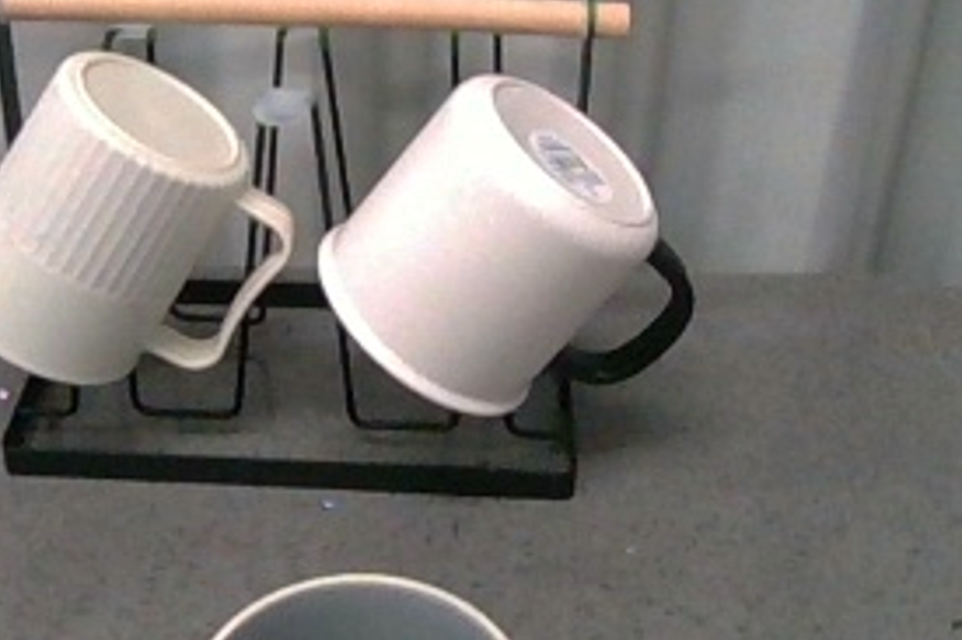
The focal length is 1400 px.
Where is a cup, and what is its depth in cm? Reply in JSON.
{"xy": [512, 215], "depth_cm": 44.9}
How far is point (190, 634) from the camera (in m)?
0.480
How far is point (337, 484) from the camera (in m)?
0.545
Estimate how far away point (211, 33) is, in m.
0.559
